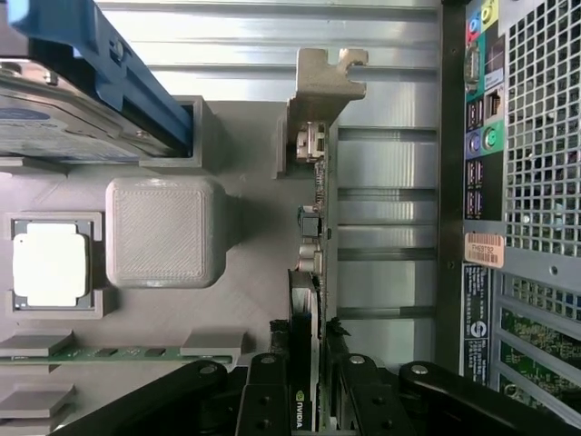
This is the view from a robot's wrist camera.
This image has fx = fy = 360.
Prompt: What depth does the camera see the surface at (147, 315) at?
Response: 228 millimetres

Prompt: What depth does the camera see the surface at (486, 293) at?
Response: 223 millimetres

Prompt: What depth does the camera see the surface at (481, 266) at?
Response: 213 millimetres

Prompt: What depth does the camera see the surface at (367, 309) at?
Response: 239 millimetres

